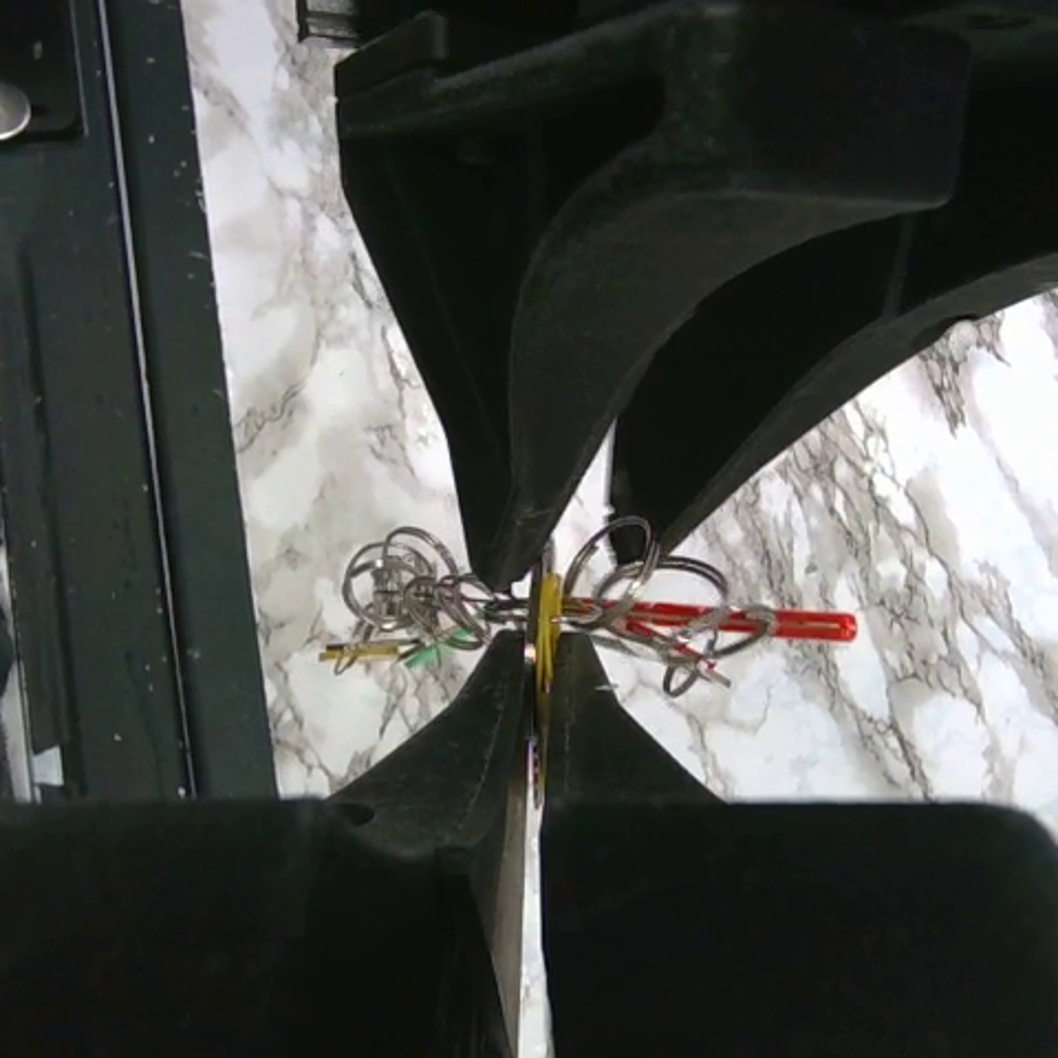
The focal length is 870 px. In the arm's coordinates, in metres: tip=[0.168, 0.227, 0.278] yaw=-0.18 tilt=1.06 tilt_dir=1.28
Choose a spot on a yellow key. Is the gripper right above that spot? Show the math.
Yellow key: at (547, 629)
Where the gripper would land: (452, 676)
Gap right in the picture ≈ -0.003 m
Gap up in the picture ≈ 0.003 m
Picture right, in the arm's axes = (cos(yaw), sin(yaw)) = (cos(-0.18), sin(-0.18)) = (0.984, -0.179)
Picture up, in the arm's axes = (-sin(yaw), cos(yaw)) = (0.179, 0.984)
Move = gap right · picture right + gap up · picture up = -0.003 · (0.984, -0.179) + 0.003 · (0.179, 0.984) = (-0.002, 0.003) m
New position = tip + move = (0.168, 0.227) + (-0.002, 0.003) = (0.166, 0.230) m
Length of the move = √((-0.002)² + 0.003²) = 0.004 m
Lined up (within 0.02 m)? 0.004 < 0.02, so yes
